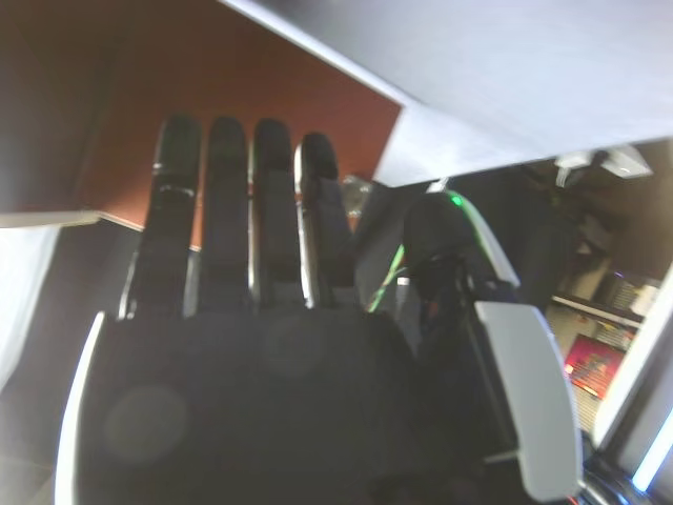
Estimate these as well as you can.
Query: Which one is closer to the lens, pixel [402, 107] or pixel [57, 308], in this image?
Result: Pixel [402, 107]
Query: Does pixel [434, 26] appear closer to the camera than pixel [22, 369] in this picture?
Result: Yes
Query: Which lies at the greater depth: pixel [51, 320] or pixel [489, 104]?
Result: Pixel [51, 320]
Query: i need the depth for pixel [534, 120]
Answer in cm.
Result: Approx. 32.2 cm
